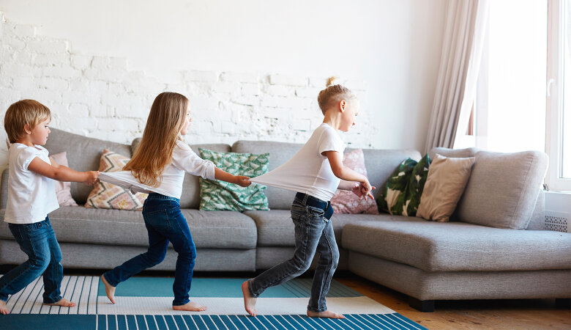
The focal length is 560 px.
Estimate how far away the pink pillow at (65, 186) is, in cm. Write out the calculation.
Endpoints: (57, 153), (68, 206)
True span ≈ 33.7 cm
Apparent span = sqrt((68 - 57)^2 + (206 - 153)^2) = 54 px
Depth = focal length * true span / apparent span = 560 * 33.7 / 54 = 349.5 cm
